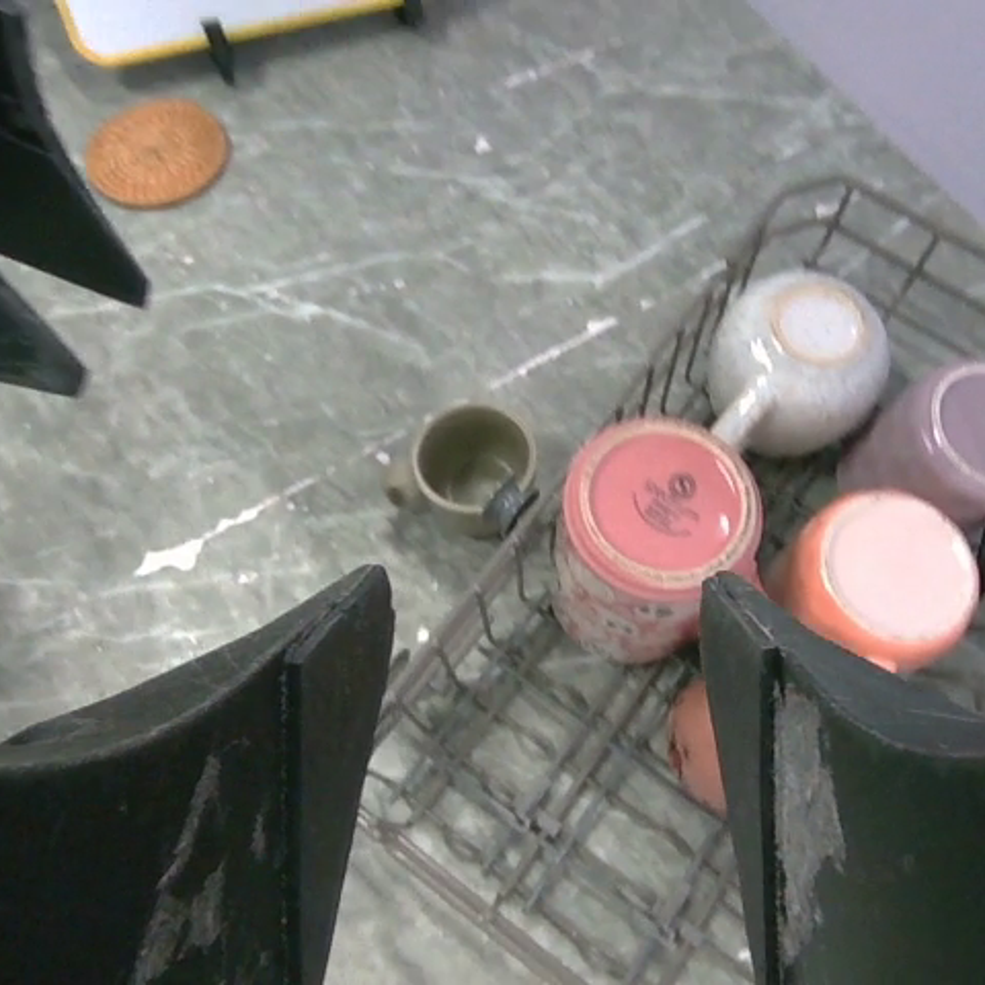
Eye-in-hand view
the round cork coaster grasp width (cm):
10.0
estimated depth of the round cork coaster (cm):
56.9
